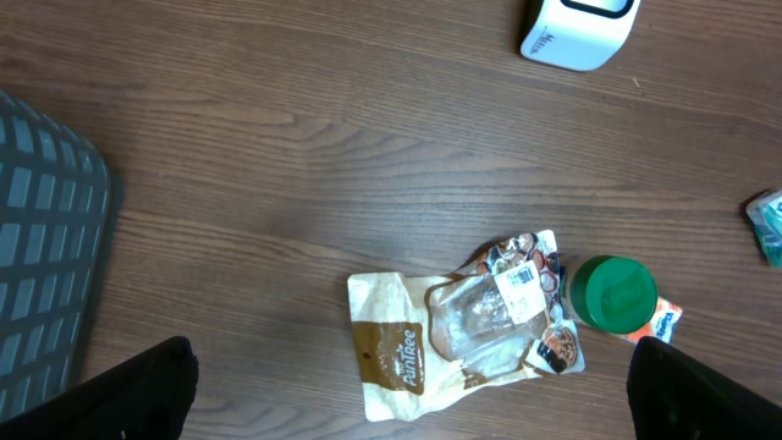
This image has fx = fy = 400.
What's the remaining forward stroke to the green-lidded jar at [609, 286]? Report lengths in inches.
8.1in
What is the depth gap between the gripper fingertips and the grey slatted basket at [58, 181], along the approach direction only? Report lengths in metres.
0.185m
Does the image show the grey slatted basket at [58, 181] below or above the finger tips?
Above
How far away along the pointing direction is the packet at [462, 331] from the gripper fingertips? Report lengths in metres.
0.225m
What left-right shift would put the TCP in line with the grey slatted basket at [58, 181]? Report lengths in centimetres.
23.2cm left
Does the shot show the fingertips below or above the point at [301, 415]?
Above
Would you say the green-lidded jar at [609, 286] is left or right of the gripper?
Right
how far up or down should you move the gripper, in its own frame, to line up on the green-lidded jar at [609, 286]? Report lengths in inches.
4.9in down
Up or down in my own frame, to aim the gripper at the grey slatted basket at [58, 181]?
Down
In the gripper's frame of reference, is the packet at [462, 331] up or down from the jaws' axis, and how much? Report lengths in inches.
7.5in down
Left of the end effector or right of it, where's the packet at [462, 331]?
Right
